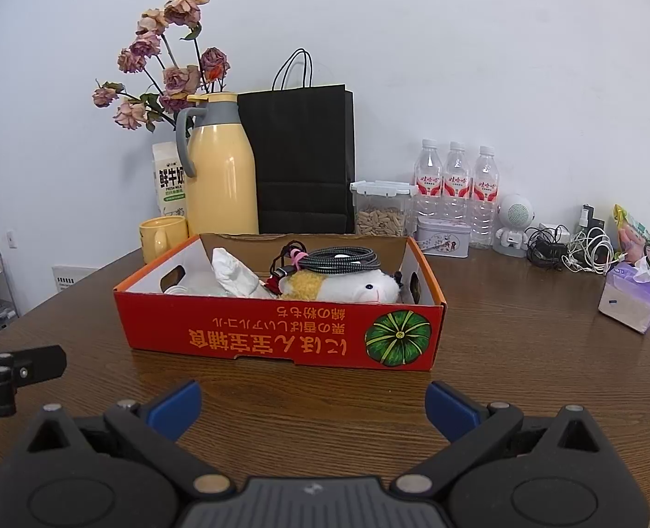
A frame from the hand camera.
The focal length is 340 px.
The spot at (242, 346) from the spot at (290, 251), distance? (in millimeters)
119 mm
farther from camera: the red cardboard box at (281, 332) than the spot at (417, 39)?
no
Along the viewing direction, how far away is the plush toy at (350, 286)? (in millimeters)
323 mm
What's the distance to the spot at (290, 251) from the camera position? (in millimeters)
378 mm
